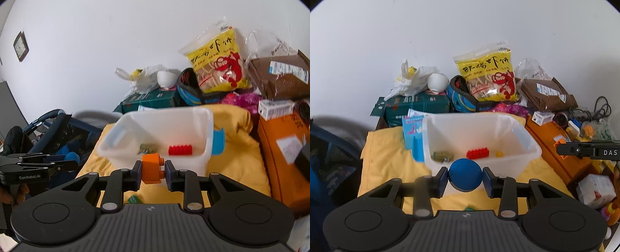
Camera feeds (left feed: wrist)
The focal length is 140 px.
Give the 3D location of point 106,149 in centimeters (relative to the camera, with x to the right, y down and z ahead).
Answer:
(-12.4, 5.1, 36.9)

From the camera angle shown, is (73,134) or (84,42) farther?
(73,134)

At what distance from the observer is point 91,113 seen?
109.0cm

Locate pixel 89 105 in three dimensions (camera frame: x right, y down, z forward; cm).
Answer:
(-50.1, -19.1, 104.0)

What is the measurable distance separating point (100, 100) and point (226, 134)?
866mm

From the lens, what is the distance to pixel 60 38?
66.6 centimetres

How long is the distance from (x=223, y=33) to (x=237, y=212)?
638mm

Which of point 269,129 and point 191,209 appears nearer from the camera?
point 191,209

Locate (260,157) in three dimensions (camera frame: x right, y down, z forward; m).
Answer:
(0.299, 0.074, 0.319)

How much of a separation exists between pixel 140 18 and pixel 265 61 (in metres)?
0.57

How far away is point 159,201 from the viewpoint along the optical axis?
1.091 ft

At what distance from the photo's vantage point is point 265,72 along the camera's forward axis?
32.3 centimetres

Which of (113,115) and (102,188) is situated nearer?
(102,188)

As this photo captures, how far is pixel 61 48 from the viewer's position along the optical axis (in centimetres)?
72.2

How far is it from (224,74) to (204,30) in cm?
24.2

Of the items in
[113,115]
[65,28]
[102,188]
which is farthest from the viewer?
[113,115]

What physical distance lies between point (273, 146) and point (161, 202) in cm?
32.1

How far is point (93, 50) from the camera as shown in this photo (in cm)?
71.3

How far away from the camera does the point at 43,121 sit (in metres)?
0.99

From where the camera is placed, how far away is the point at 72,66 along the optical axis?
32.24 inches

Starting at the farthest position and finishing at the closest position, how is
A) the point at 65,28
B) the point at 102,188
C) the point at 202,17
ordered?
the point at 65,28 > the point at 202,17 > the point at 102,188

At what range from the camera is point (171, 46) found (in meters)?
0.60

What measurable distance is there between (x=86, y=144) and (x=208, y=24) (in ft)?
3.41
